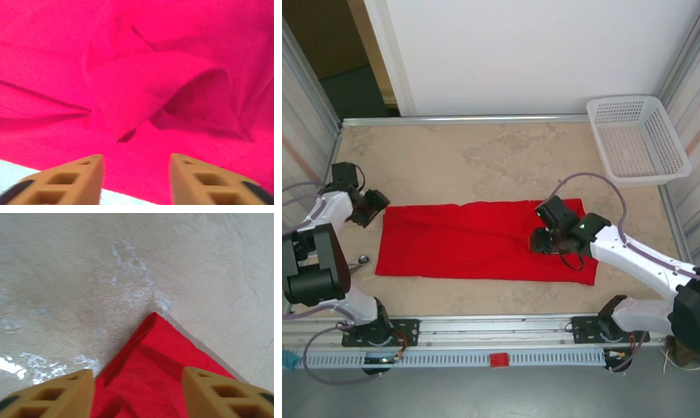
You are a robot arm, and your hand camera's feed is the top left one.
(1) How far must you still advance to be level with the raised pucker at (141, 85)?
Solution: 2.1 in
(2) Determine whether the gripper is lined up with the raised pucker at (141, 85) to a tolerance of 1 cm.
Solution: no
